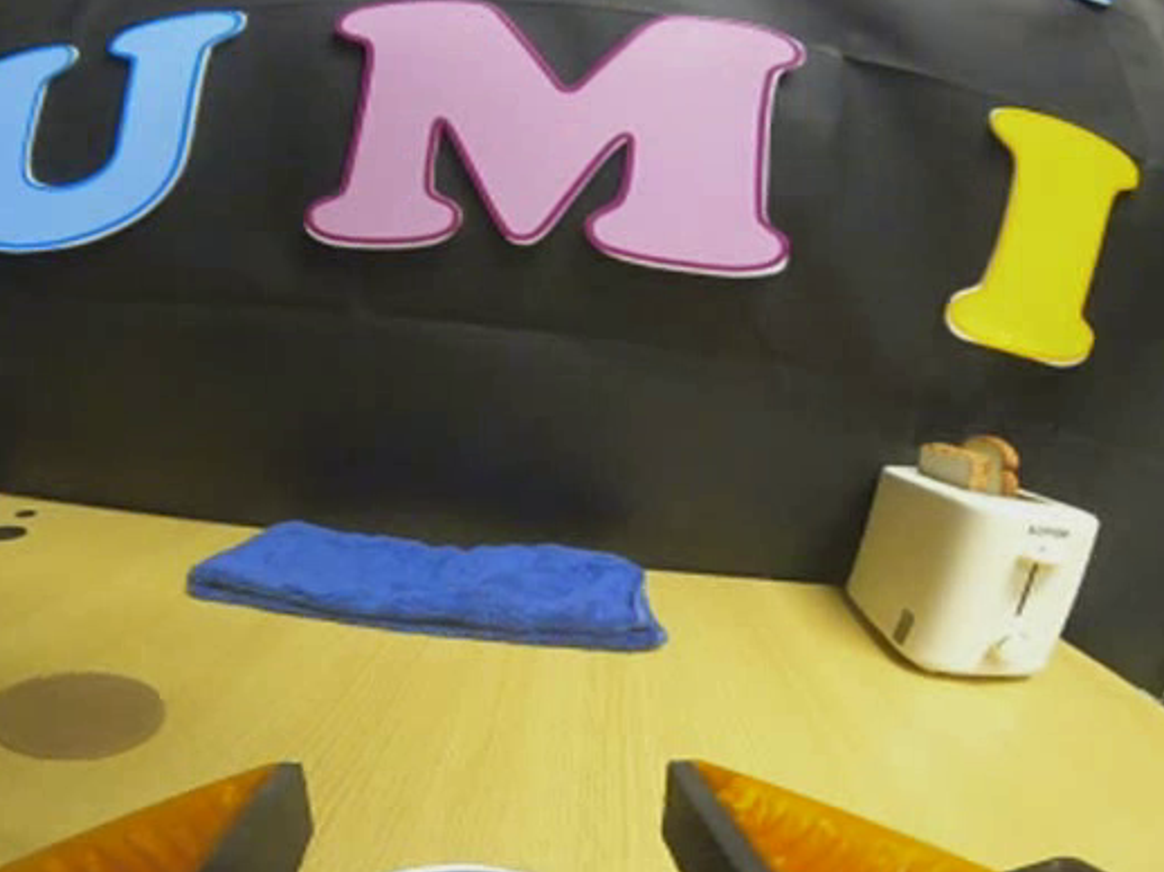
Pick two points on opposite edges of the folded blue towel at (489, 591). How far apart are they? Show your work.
True span ≈ 35.7 cm
Edge pixels: (195, 564), (649, 606)
Apparent span = √((649 - 195)² + (606 - 564)²) = 456 px
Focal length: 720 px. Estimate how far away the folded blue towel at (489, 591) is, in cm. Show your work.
Depth = focal length · true span / apparent span = 720 · 35.7 / 456 = 56.4 cm
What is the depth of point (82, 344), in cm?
62.3
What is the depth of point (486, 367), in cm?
60.1
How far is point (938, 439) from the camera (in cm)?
56.6
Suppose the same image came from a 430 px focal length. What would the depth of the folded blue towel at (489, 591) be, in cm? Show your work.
Depth = focal length · true span / apparent span = 430 · 35.7 / 456 = 33.7 cm
